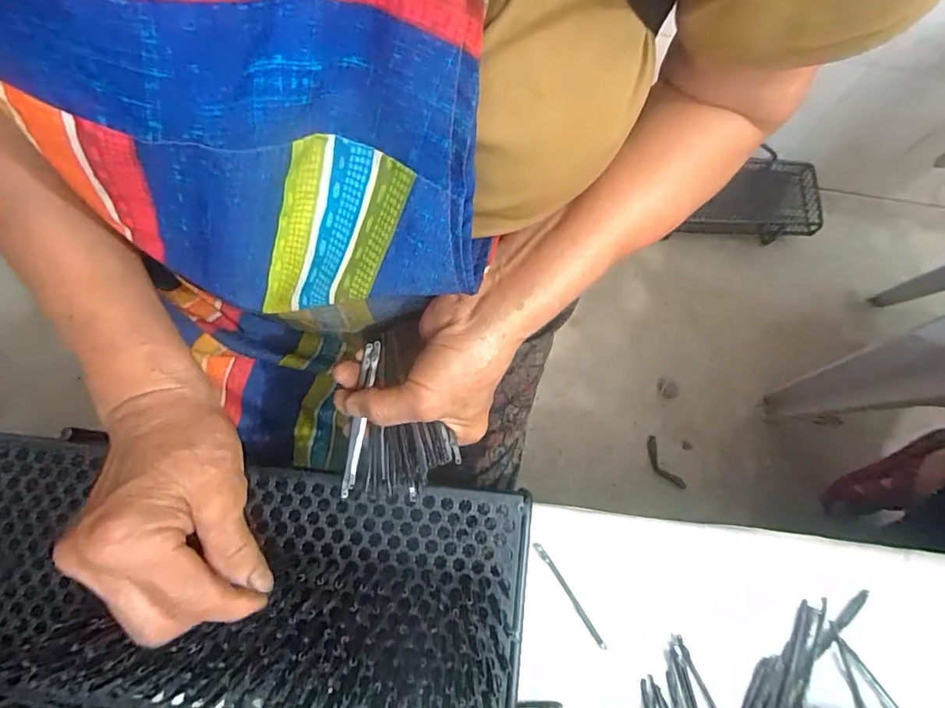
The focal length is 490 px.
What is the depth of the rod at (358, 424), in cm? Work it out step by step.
Edges: (373, 340), (347, 498)
Physical span ≈ 10.0 cm
Apparent span = √((373 − 347)² + (498 − 340)²) = 160 px
Distance from the camera = focal length × physical span ÷ apparent span = 490 × 10.0 ÷ 160 = 30.6 cm
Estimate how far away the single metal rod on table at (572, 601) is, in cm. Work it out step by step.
Edges: (535, 542), (605, 649)
Physical span ≈ 9.7 cm
Apparent span = √((605 − 535)² + (649 − 542)²) = 128 px
Distance from the camera = focal length × physical span ÷ apparent span = 490 × 9.7 ÷ 128 = 37.1 cm
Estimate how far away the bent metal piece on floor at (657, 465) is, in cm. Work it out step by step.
Edges: (649, 435), (683, 489)
Physical span ≈ 12.2 cm
Apparent span = √((683 − 649)² + (489 − 435)²) = 64 px
Distance from the camera = focal length × physical span ÷ apparent span = 490 × 12.2 ÷ 64 = 93.4 cm
